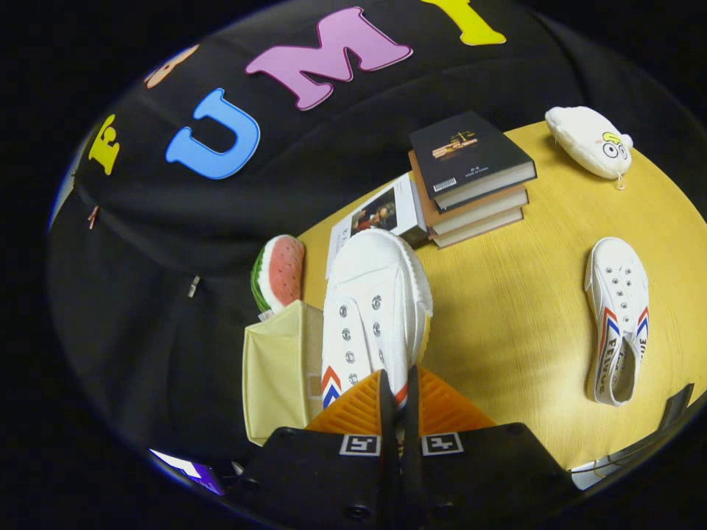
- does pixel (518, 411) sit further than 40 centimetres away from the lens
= No.
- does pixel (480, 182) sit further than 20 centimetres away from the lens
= Yes.
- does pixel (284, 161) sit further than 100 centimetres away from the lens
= No.
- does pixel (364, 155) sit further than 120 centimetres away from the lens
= No.
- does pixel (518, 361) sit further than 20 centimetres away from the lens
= Yes.
